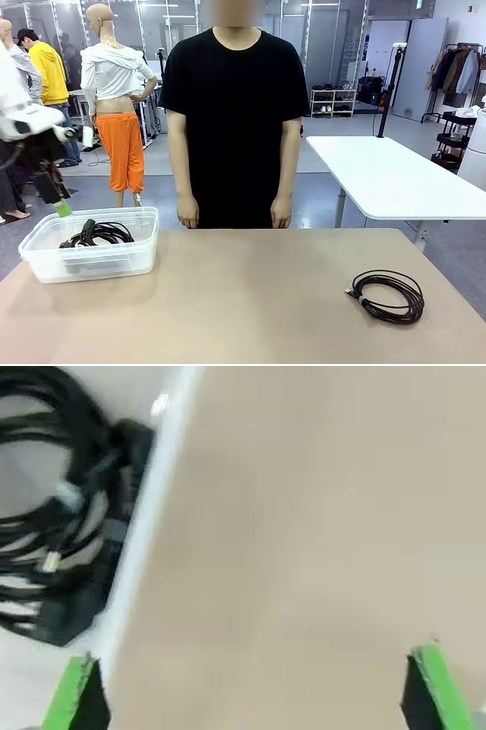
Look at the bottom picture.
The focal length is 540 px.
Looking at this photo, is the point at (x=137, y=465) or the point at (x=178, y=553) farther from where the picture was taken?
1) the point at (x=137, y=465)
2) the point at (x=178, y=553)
2
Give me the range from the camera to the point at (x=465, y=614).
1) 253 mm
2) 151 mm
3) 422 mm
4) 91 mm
3
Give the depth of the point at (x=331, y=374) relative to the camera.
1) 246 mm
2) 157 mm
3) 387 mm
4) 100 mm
3
